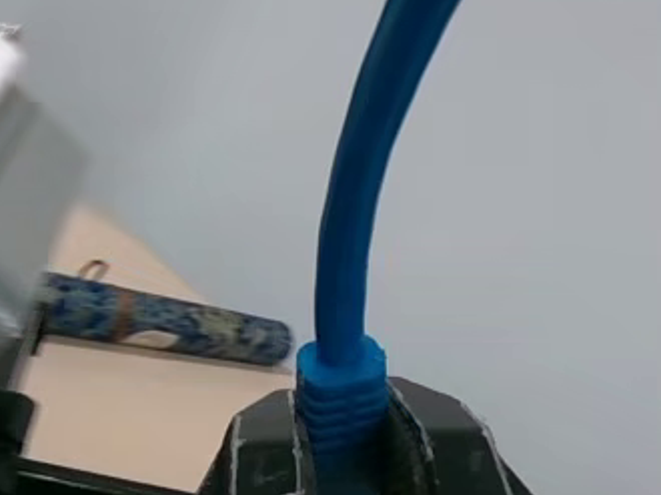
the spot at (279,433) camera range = 3.0 inches
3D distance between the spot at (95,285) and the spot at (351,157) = 17.3 inches
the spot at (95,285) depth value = 19.1 inches
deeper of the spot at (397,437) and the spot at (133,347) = the spot at (133,347)
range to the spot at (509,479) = 2.8 inches
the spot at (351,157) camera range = 2.9 inches
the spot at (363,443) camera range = 3.4 inches
